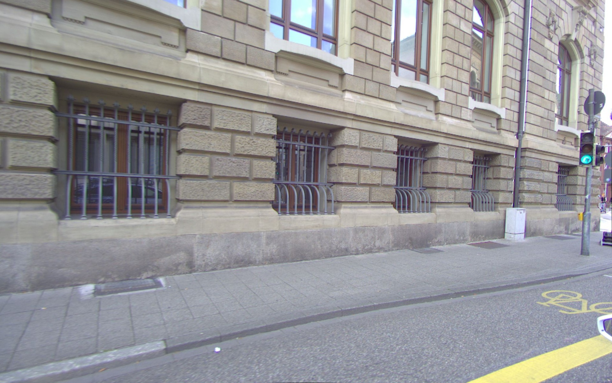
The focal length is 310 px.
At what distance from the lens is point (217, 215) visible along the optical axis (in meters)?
5.24

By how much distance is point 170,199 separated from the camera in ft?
17.8

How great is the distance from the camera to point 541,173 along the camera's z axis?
11524 mm

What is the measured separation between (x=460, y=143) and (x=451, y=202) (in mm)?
1639

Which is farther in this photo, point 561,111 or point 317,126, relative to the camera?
point 561,111

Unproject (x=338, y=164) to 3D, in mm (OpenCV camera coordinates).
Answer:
(650, -612, 6851)

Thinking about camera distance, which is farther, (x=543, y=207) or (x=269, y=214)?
(x=543, y=207)

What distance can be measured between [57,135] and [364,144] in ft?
18.0

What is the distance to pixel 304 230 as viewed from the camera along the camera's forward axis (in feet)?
20.3

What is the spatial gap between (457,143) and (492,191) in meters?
2.60

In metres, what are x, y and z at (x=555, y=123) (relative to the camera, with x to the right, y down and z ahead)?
(9.52, -2.62, 12.10)

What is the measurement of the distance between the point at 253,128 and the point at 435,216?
5.49m

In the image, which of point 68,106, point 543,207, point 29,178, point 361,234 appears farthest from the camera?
point 543,207

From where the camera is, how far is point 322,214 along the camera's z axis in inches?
253

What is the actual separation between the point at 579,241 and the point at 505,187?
2.56 metres

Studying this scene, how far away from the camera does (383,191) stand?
7429 mm

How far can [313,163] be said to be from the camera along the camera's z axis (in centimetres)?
728

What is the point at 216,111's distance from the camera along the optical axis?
5.23 m

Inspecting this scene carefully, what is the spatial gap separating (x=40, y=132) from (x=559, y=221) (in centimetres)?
1591

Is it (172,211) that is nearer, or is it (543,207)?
(172,211)

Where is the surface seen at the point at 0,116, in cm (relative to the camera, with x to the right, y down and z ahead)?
(-373, -90, 380)

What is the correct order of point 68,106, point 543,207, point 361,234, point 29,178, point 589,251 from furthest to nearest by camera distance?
point 543,207
point 589,251
point 361,234
point 68,106
point 29,178

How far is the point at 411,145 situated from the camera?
28.6ft
